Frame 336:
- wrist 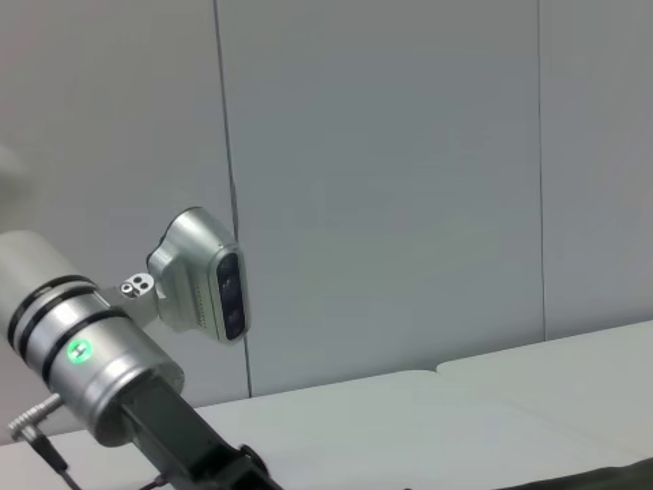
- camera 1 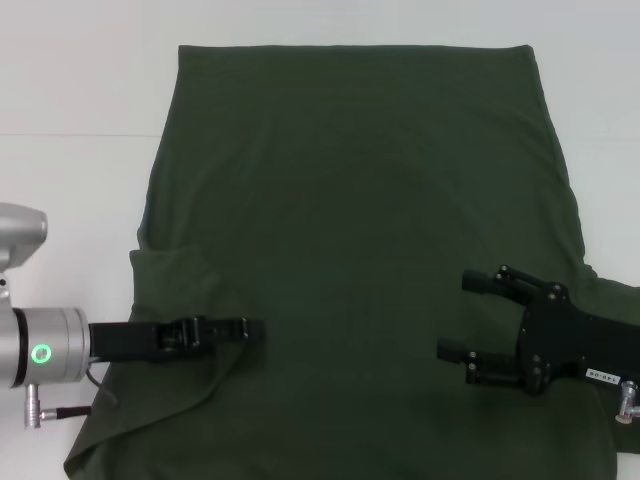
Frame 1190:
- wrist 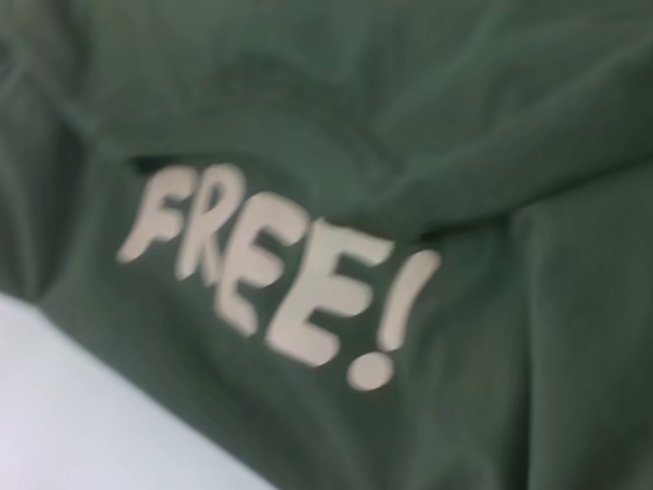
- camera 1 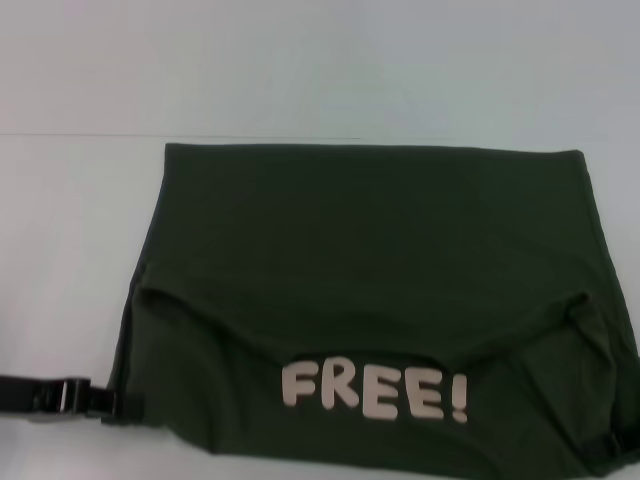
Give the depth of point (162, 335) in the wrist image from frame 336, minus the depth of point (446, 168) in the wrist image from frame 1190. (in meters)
0.575
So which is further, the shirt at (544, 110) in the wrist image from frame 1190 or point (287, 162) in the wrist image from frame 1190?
point (287, 162) in the wrist image from frame 1190
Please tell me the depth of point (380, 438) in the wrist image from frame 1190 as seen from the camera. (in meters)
0.266
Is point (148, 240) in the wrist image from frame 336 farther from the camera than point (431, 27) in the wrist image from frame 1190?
yes
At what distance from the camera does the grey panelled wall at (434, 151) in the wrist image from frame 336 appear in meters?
0.944
